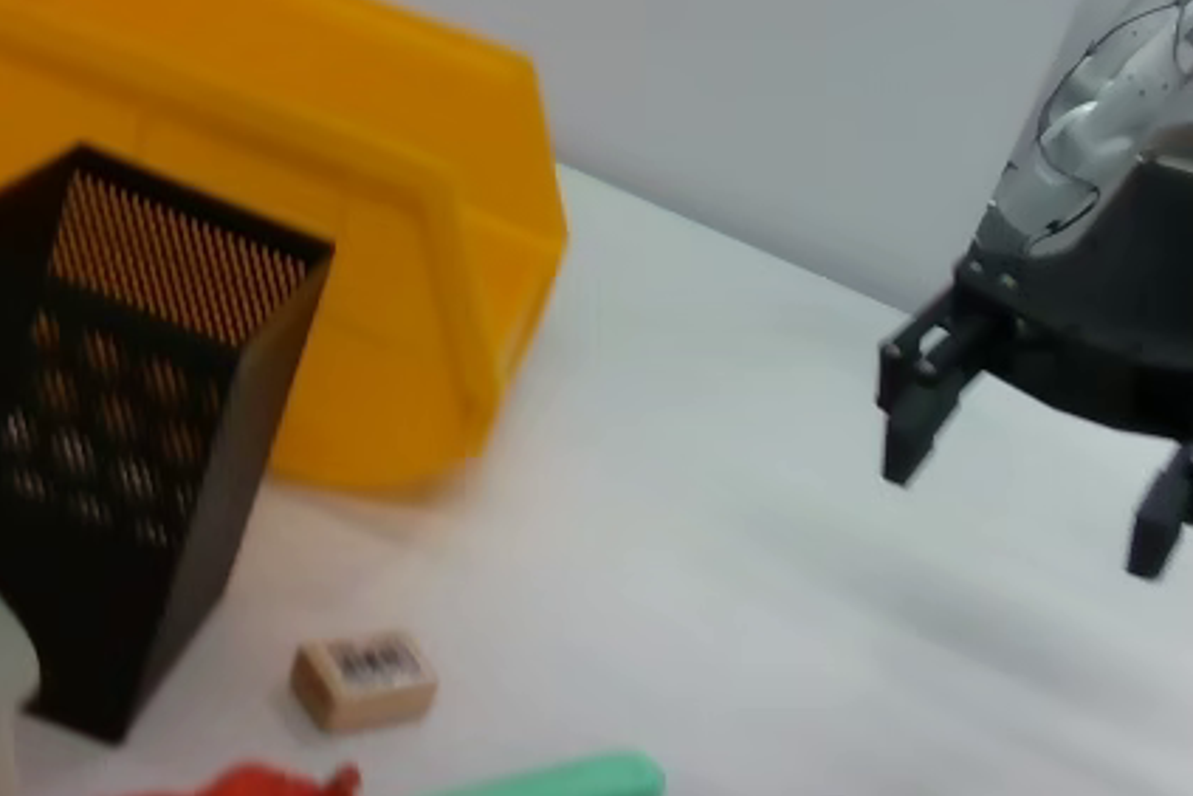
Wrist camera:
the eraser at (362, 678) actual length = 36 mm
the eraser at (362, 678) est. width = 24 mm
the eraser at (362, 678) depth = 440 mm
